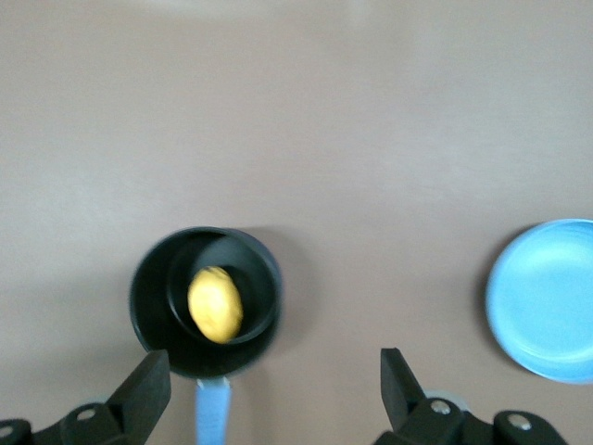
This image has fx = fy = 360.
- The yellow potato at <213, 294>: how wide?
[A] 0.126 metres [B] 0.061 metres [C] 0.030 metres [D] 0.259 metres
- [B] 0.061 metres
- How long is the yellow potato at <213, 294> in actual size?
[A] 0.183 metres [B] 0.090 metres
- [B] 0.090 metres
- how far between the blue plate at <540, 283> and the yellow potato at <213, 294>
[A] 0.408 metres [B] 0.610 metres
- [A] 0.408 metres
